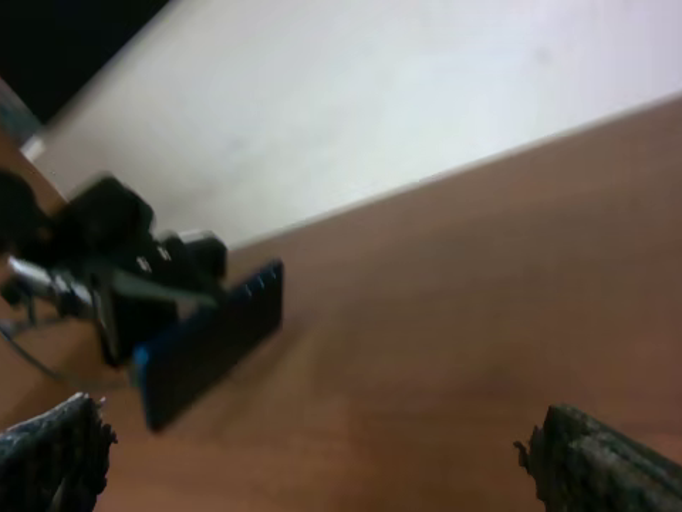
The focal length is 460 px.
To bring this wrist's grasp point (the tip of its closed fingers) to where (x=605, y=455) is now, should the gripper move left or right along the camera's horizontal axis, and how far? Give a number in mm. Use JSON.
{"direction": "right", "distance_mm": 46}

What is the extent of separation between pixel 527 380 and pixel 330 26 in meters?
0.49

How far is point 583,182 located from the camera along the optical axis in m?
0.46

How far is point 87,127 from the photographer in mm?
873

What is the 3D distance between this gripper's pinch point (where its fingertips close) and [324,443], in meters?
0.28

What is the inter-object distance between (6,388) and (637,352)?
101.6cm

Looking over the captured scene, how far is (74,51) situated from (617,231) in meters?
0.90

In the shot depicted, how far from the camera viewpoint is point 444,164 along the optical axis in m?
0.65

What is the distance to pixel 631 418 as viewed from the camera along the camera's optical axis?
0.837ft

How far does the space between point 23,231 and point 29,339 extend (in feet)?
2.28

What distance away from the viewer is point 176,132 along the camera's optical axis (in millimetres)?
798

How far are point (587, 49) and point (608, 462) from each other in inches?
21.52

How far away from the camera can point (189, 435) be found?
18.07 inches

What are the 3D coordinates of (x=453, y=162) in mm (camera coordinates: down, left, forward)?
(-128, -155, 640)

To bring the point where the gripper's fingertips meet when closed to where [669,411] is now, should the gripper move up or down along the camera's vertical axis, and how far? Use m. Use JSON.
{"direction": "down", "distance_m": 0.048}

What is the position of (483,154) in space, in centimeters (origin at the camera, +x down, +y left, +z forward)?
(-13.5, -18.9, 61.8)

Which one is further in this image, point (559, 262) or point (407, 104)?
point (407, 104)

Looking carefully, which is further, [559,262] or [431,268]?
[431,268]

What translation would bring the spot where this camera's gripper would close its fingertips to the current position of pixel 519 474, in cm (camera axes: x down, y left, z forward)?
(8.8, -10.4, 16.6)

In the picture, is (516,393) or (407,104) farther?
(407,104)

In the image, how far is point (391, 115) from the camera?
2.069 ft

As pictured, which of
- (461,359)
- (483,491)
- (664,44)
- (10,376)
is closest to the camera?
(483,491)

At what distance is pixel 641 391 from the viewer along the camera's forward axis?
0.27 m

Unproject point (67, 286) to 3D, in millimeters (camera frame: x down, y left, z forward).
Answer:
(25, 221, 363)

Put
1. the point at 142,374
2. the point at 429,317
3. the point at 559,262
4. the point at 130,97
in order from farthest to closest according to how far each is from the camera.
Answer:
the point at 130,97 → the point at 429,317 → the point at 559,262 → the point at 142,374

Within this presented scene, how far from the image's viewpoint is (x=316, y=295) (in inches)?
22.24

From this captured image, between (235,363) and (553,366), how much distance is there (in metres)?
0.24
